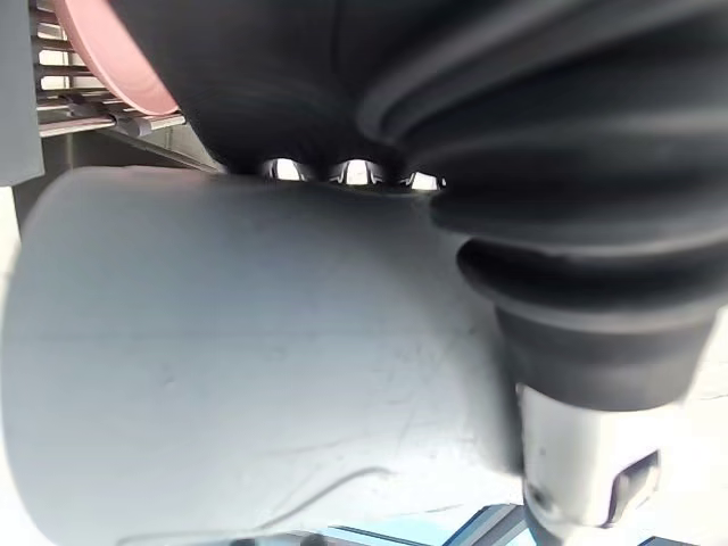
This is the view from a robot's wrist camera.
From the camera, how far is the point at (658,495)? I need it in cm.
7.4 cm

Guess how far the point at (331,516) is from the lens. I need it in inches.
3.0 in

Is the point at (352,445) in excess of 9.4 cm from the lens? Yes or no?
no

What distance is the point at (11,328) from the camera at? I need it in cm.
6.7 cm

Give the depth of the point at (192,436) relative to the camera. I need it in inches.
2.7 in

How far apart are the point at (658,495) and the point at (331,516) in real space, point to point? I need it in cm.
7.0 cm

